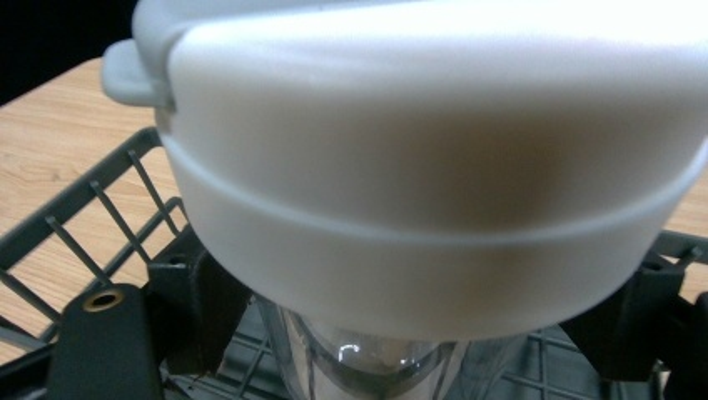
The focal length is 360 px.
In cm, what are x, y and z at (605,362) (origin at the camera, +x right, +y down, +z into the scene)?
(5.1, 3.3, 7.2)

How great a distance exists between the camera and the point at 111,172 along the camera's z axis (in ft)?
0.478

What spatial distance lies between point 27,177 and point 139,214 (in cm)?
11.8

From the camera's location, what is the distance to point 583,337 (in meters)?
0.078

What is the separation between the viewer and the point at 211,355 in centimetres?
7.4

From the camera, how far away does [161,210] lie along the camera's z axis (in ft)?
0.596

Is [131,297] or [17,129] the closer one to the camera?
[131,297]

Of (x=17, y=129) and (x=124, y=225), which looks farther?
(x=17, y=129)

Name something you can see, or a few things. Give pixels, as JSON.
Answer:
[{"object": "wide white lid", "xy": [434, 167]}, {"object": "clear bottle", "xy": [393, 367]}]

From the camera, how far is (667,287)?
2.63 inches

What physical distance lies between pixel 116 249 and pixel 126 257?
0.095 m

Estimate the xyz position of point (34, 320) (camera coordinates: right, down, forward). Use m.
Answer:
(-0.180, 0.069, 0.204)

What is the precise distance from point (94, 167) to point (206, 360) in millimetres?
108

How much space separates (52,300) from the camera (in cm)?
21.2

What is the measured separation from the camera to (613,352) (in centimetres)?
7.1

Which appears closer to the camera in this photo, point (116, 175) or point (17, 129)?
point (116, 175)

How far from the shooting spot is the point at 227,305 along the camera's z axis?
0.262 ft
